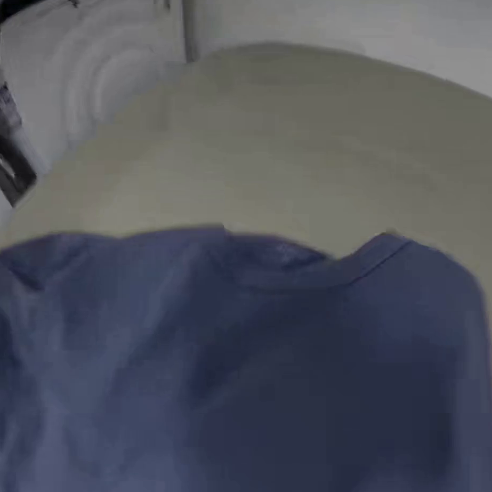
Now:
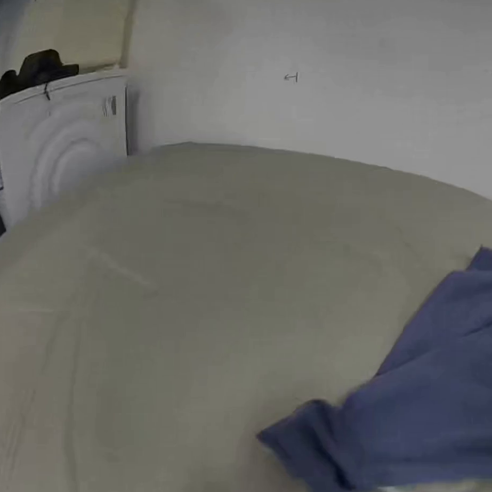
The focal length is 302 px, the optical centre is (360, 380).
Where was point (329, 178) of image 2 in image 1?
out of view
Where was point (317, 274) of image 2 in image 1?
out of view
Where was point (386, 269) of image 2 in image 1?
out of view
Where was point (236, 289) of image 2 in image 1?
out of view
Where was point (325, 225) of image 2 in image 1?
out of view
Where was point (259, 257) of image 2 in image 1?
out of view
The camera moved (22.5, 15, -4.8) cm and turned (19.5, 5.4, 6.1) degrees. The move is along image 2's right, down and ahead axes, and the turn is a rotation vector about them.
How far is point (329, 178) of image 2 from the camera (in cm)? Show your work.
In image 1: out of view, so can't triangulate
Estimated depth ≈ 56.8 cm
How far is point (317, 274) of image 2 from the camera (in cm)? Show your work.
In image 1: out of view, so can't triangulate
Estimated depth ≈ 30.4 cm
